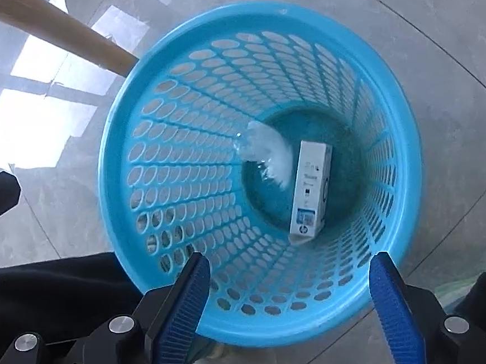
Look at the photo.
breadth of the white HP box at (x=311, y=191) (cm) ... 4.1
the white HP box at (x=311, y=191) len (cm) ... 12.2
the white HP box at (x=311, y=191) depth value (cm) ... 41.2
